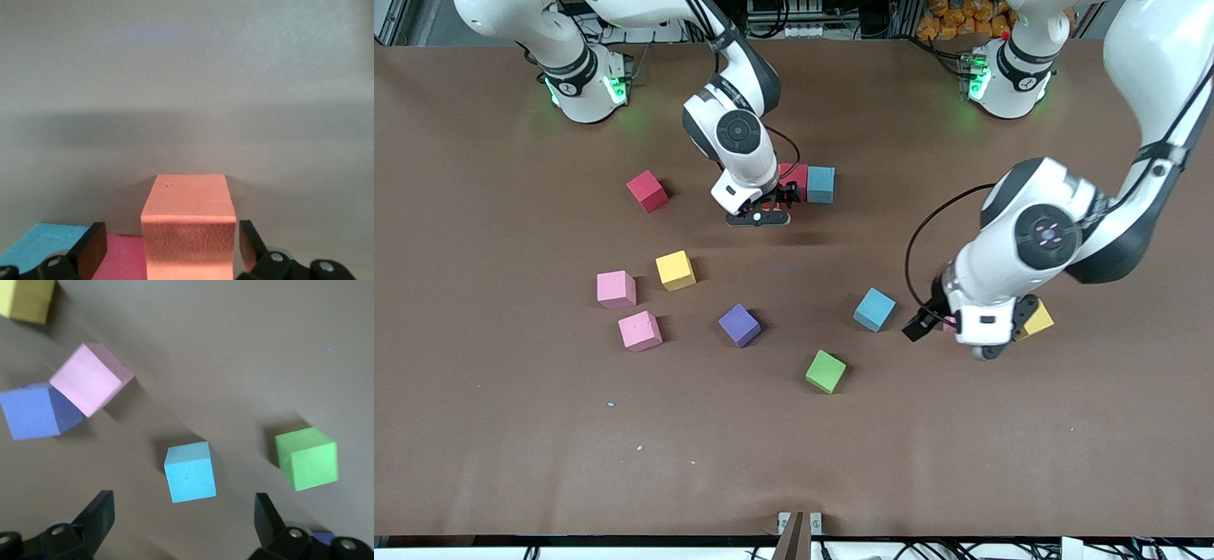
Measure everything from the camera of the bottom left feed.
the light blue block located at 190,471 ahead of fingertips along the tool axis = 15.0 centimetres.
